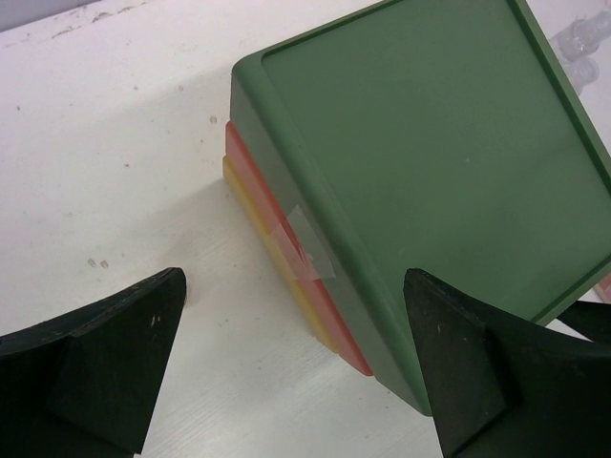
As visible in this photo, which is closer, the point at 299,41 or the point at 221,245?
the point at 299,41

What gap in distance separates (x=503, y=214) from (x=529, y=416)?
16.1cm

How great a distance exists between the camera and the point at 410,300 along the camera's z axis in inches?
5.61

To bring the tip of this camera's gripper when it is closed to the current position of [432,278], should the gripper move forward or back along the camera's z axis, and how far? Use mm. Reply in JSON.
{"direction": "back", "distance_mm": 23}

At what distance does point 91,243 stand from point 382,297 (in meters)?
0.30

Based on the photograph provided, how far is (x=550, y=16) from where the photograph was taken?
20.40 inches

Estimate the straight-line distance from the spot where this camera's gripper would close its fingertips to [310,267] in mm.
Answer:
85

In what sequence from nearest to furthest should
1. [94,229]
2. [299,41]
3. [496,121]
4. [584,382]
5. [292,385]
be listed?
1. [584,382]
2. [299,41]
3. [496,121]
4. [94,229]
5. [292,385]

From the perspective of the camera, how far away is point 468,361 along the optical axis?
0.09 meters

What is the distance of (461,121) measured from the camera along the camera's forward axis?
8.06 inches

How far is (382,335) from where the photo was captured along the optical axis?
0.18m

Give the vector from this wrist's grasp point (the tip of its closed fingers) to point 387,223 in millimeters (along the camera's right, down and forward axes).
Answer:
(45, -22, 37)

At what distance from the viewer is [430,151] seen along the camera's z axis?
198 mm

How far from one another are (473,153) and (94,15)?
393 millimetres

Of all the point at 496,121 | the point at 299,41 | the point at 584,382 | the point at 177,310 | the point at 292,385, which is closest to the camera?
the point at 584,382

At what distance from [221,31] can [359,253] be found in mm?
342

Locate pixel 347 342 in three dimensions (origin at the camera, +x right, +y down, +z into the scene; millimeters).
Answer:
(27, 72, 249)

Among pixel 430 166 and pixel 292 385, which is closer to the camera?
pixel 430 166

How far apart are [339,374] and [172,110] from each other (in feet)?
1.07

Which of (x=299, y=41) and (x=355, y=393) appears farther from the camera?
(x=355, y=393)

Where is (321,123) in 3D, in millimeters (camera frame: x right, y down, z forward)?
(6, -54, 183)

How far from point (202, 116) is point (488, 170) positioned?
0.29 m

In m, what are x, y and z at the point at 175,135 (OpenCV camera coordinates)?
(-0.136, -0.101, 0.381)

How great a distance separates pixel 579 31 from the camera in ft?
1.31

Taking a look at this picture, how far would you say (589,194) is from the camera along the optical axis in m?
0.22

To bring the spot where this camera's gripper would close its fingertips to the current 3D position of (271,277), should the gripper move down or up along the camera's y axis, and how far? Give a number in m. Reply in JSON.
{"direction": "down", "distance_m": 0.028}

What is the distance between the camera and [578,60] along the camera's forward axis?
401 mm
